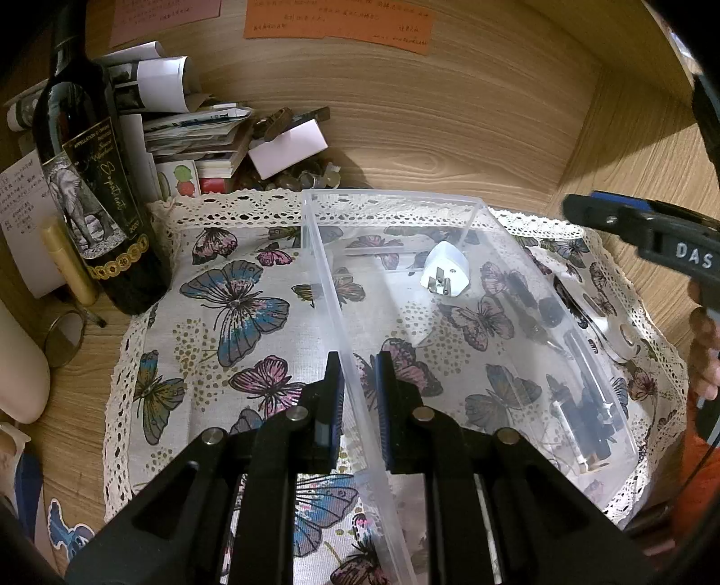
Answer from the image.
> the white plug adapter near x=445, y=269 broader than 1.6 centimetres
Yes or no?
Yes.
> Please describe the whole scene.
A black gripper reaches over a wooden surface covered by a lace-edged cloth with a butterfly print, where a clear plastic container sits with a white plug showing in it. A dark bottle and a stack of papers are on the left, and handwritten notes are stuck to the wooden panel at the back. On the right, part of another black device and someone's fingers can be seen.
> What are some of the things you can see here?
There is a dark bottle, a pile of papers, a clear plastic box, a white plug, a patterned cloth and some black gripper parts.
